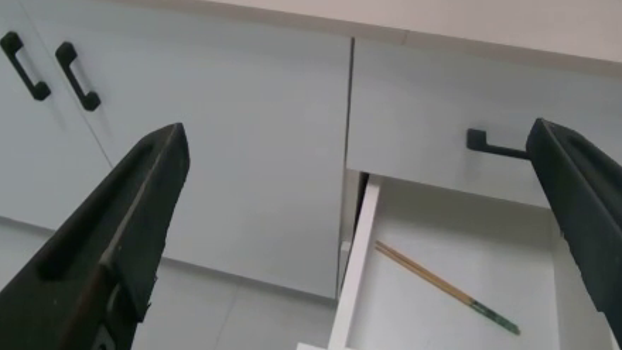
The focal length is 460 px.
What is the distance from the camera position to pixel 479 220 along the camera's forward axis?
0.744 meters

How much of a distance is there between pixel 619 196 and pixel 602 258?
14 millimetres

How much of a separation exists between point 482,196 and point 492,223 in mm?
50

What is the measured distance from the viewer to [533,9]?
0.416 meters

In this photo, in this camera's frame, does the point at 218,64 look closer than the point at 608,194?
No

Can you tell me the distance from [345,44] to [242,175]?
11.48 inches

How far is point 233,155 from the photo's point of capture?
24.74 inches

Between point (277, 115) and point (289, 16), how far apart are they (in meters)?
0.151

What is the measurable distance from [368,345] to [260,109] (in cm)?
34.6

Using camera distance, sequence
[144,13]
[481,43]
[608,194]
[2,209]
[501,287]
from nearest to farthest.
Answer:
[608,194] → [481,43] → [144,13] → [501,287] → [2,209]

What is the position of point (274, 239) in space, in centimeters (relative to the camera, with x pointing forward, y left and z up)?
(78.3, 6.2, -10.7)

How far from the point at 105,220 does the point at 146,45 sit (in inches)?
18.26

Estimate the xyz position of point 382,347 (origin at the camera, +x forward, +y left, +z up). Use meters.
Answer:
(0.626, -0.094, -0.232)

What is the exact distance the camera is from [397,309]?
0.659 metres

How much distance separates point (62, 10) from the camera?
496 millimetres

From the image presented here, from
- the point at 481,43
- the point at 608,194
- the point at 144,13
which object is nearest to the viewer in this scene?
the point at 608,194

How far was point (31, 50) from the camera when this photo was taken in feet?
1.863

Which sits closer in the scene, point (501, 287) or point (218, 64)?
point (218, 64)

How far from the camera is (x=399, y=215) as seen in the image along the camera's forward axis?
2.455 ft

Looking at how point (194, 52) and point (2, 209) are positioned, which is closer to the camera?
point (194, 52)

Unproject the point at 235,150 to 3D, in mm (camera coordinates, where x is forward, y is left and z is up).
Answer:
(619, 102, 33)

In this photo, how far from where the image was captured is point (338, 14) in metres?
0.407

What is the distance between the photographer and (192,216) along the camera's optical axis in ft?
2.619
